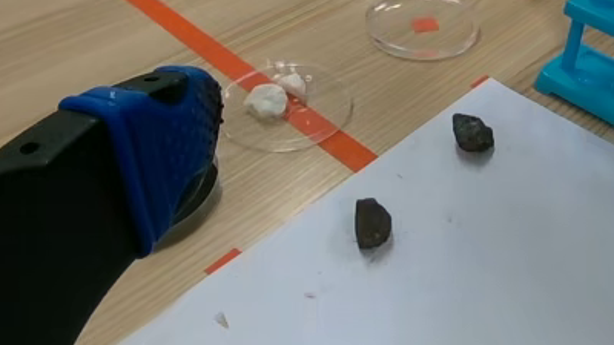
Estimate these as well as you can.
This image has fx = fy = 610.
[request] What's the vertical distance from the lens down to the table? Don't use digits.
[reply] Ten inches.
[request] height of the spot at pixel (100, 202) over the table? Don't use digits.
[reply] Eight inches.
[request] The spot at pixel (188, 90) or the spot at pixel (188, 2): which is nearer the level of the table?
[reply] The spot at pixel (188, 2).
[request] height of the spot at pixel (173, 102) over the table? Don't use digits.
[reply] Eight inches.
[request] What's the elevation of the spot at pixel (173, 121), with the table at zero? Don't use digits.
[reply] Eight inches.
